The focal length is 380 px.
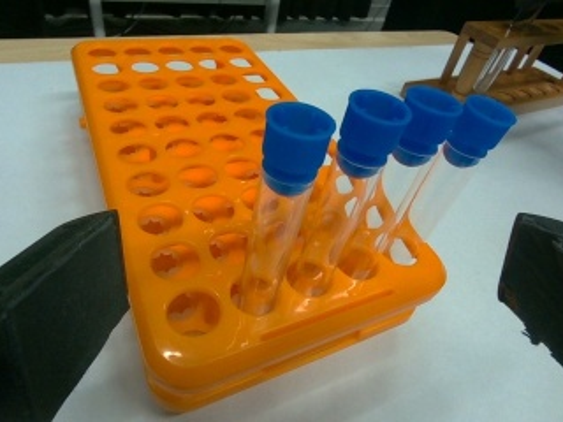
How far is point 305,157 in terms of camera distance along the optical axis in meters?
0.087

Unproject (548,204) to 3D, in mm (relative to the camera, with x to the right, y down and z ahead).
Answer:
(208, -5, 299)

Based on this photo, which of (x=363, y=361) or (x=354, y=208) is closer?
(x=354, y=208)

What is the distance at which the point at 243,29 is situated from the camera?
209.8cm

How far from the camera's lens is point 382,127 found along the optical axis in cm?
9.2

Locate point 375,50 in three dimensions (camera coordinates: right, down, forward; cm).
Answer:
(11.8, -20.2, 47.9)

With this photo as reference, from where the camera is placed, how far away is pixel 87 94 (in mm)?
211

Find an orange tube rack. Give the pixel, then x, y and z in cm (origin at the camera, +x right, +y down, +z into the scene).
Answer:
(169, 159), at (-5.4, -2.5, 18.3)

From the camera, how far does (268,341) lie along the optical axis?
12.7cm

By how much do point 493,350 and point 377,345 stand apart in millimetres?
63

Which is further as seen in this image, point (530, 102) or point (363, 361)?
point (530, 102)

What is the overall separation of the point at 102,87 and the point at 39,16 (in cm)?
147.8

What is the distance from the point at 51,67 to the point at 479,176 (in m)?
0.365

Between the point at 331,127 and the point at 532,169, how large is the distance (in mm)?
321

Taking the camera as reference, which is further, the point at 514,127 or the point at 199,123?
the point at 514,127

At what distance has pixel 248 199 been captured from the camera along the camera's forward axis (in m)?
0.174

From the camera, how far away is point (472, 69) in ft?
1.104

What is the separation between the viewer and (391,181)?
126 millimetres
